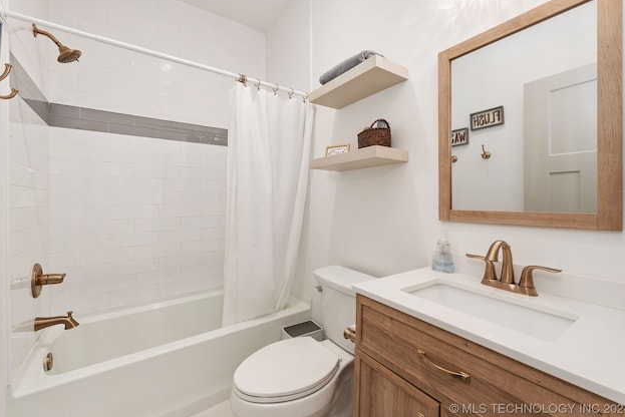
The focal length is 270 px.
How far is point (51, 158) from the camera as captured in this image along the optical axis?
5.44 ft

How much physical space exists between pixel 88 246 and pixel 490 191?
2329mm

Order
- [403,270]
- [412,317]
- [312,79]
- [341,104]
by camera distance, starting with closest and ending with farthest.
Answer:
1. [412,317]
2. [403,270]
3. [341,104]
4. [312,79]

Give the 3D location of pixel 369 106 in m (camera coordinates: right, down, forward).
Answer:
(0.32, -0.57, 1.50)

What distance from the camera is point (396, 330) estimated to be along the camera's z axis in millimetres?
808

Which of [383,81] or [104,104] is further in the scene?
[104,104]

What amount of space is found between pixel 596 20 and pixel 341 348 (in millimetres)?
1566

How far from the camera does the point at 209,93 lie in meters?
2.22

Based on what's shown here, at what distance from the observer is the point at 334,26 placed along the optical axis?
1735 mm

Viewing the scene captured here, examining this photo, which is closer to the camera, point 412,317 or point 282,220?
point 412,317

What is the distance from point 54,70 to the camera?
166 centimetres

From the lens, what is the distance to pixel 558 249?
2.82ft

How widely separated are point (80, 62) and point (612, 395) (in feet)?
8.81

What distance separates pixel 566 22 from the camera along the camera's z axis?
84 cm

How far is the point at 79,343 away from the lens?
63.8 inches

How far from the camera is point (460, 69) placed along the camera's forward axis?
1095 millimetres

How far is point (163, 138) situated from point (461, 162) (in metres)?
2.01

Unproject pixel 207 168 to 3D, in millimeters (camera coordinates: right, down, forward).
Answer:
(-874, -330, 2218)

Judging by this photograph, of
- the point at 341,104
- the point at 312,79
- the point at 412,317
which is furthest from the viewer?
the point at 312,79

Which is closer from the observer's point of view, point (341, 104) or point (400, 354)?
point (400, 354)

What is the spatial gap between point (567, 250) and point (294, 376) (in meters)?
1.09

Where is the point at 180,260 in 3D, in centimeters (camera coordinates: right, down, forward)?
(-104, 41, 210)

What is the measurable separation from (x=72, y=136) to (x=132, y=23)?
3.09 ft
